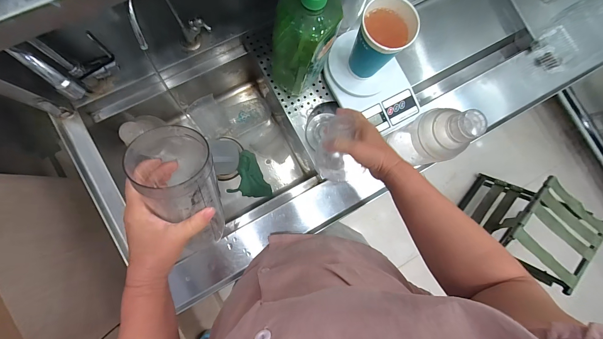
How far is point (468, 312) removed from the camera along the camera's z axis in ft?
0.57

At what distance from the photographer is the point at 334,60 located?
1.757ft

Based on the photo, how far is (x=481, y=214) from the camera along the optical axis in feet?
4.19

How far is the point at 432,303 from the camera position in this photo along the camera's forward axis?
0.620ft

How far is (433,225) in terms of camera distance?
0.35 m

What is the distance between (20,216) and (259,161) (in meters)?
0.47

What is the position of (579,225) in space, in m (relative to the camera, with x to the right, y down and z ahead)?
(1.042, 0.211, 1.014)

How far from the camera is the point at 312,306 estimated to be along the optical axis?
0.21 meters

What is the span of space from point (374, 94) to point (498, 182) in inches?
42.04

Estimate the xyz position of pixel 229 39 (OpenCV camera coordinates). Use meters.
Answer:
(-0.151, -0.275, 0.571)

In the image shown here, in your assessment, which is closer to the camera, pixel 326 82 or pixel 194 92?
pixel 326 82

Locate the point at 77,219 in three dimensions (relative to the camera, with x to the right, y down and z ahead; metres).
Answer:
(-0.482, 0.109, 0.583)

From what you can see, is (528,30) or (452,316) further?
(528,30)

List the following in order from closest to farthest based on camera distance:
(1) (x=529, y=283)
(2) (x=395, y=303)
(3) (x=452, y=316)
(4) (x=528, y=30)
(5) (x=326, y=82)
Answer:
(3) (x=452, y=316) < (2) (x=395, y=303) < (1) (x=529, y=283) < (5) (x=326, y=82) < (4) (x=528, y=30)

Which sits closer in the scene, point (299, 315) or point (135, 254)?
point (299, 315)

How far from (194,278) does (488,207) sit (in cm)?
131.8

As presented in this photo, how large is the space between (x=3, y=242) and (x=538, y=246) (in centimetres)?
145.2

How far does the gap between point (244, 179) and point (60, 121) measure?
1.213 feet

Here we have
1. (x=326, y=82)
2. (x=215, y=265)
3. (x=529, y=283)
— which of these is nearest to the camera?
(x=529, y=283)

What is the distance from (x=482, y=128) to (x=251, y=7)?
724 millimetres

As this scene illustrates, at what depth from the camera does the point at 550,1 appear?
65.3 cm

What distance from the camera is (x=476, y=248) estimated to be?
31.4 cm

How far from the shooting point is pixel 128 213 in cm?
30.9
